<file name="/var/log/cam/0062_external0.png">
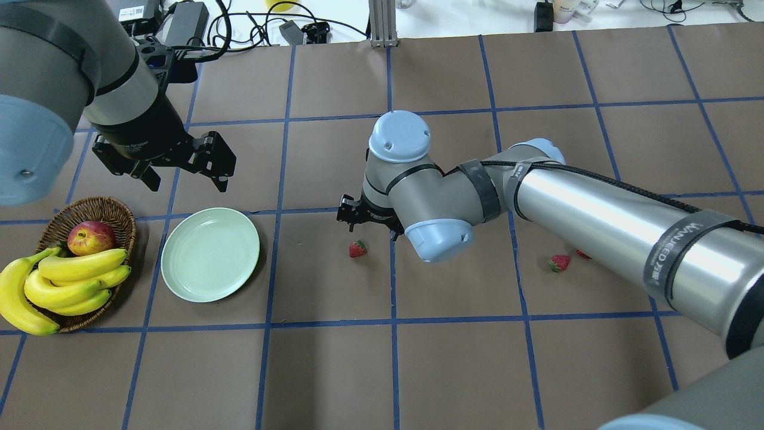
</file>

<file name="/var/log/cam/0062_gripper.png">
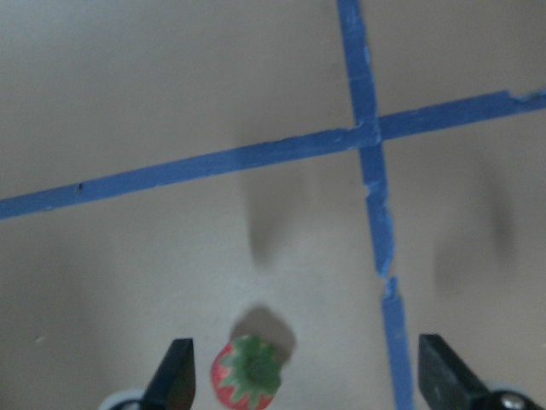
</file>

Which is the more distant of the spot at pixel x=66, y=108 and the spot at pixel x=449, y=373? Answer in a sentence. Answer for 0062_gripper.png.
The spot at pixel x=66, y=108 is further.

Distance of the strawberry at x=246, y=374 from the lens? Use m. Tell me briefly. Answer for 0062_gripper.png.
Around 0.176 m.

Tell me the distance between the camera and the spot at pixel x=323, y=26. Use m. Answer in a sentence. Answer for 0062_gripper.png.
I'd say 0.159 m.

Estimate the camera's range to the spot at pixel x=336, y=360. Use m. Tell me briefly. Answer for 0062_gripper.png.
About 0.190 m.

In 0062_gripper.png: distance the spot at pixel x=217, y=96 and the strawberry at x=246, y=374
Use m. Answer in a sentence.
My estimate is 0.123 m.

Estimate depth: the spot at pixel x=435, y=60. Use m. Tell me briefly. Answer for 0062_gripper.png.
About 0.155 m from the camera.

